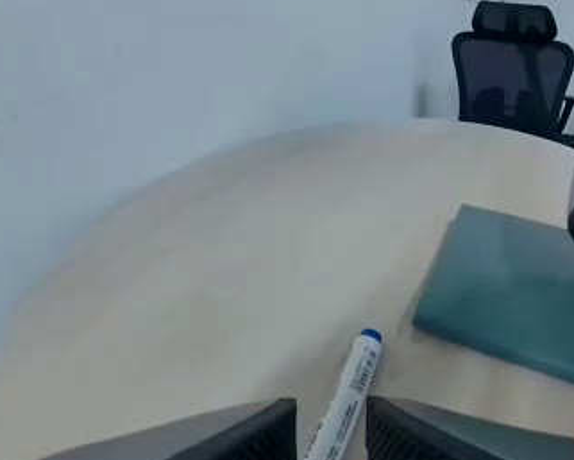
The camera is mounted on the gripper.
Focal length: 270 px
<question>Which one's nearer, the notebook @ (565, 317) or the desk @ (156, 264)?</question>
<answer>notebook</answer>
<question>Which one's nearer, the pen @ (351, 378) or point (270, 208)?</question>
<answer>pen @ (351, 378)</answer>
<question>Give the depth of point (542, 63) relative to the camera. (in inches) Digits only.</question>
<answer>32</answer>
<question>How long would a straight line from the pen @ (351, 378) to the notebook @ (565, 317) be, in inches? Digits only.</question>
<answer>6</answer>
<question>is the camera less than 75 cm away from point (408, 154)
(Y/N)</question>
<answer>Y</answer>
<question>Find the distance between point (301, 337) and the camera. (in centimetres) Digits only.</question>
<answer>17</answer>
